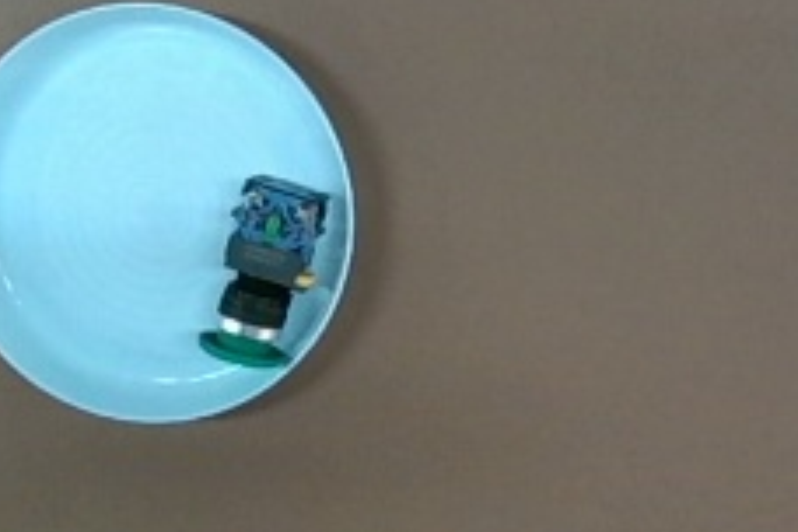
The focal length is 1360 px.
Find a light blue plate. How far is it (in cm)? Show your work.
Pixel: (110, 145)
Endpoints: (147, 5), (147, 421)
Apparent size = 421 - 5 = 416 px
True size ≈ 18.3 cm
Depth = focal length * true size / apparent size = 1360 * 18.3 / 416 = 59.8 cm
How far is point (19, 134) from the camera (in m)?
0.604
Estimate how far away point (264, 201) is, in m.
0.575
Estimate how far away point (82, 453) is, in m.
0.620
